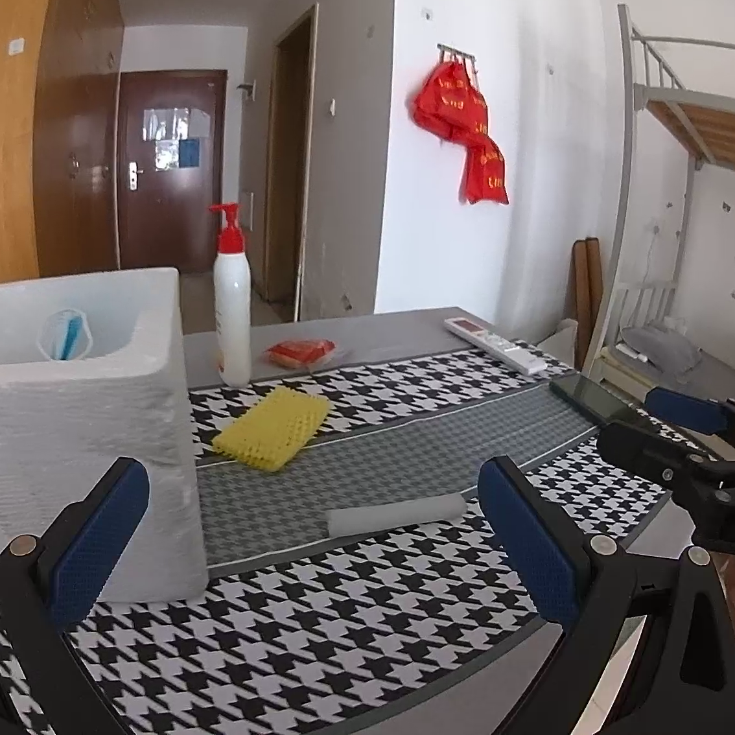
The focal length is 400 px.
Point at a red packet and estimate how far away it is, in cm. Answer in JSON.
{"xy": [301, 353], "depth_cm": 48.6}
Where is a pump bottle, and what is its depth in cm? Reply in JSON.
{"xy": [233, 308], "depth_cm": 40.6}
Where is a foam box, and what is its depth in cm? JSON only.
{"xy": [37, 444], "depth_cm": 13.3}
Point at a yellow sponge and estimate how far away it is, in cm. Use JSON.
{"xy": [272, 428], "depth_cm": 35.7}
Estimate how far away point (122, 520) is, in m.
0.088
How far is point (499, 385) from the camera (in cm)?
47.1
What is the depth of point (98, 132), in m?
2.189
